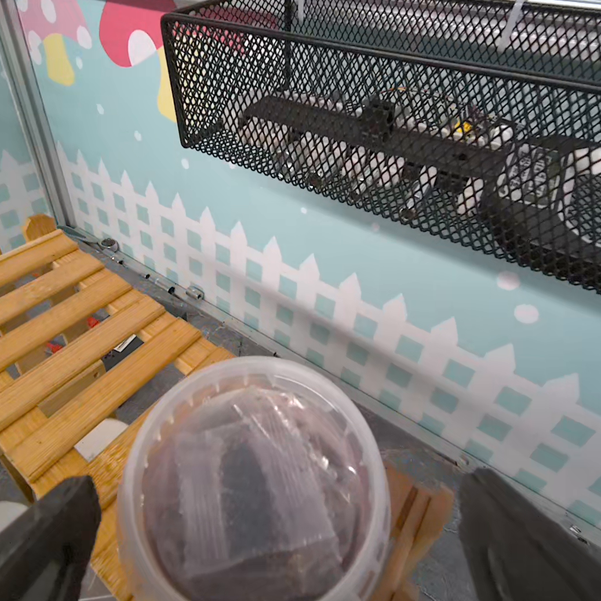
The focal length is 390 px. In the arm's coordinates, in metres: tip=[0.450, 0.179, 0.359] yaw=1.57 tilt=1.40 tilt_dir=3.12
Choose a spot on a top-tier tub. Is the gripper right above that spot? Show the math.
Top-tier tub: at (252, 488)
Where the gripper would land: (278, 510)
Gap right in the image: about -0.007 m
Gap up in the image: about 0.005 m
Image right, in the arm's axes = (cos(yaw), sin(yaw)) = (cos(1.57), sin(1.57)) = (0.001, 1.000)
Image up, in the arm's axes = (-sin(yaw), cos(yaw)) = (-1.000, 0.001)
Move = gap right * image right + gap up * image up = -0.007 * (0.001, 1.000) + 0.005 * (-1.000, 0.001) = (-0.005, -0.007) m
Goal = tip + move = (0.450, 0.179) + (-0.005, -0.007) = (0.445, 0.172) m
Length of the move = sqrt((-0.005)^2 + (-0.007)^2) = 0.009 m
Lined up (within 0.02 m)? 0.009 < 0.02, so yes
